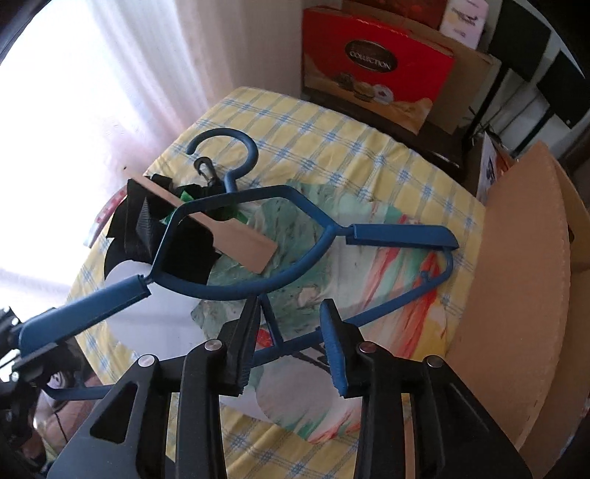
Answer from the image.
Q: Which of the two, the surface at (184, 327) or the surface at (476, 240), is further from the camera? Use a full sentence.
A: Looking at the surface at (184, 327) and the surface at (476, 240), the one further back is the surface at (476, 240).
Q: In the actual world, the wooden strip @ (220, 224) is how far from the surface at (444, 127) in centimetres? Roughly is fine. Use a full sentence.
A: In the real scene, the wooden strip @ (220, 224) and the surface at (444, 127) are separated by 63 centimetres, point to point.
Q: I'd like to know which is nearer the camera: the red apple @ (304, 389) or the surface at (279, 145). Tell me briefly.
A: I don't see any red apple in this image.
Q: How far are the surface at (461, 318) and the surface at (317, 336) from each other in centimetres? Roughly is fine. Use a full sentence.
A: From the surface at (461, 318) to the surface at (317, 336) it is 14 centimetres.
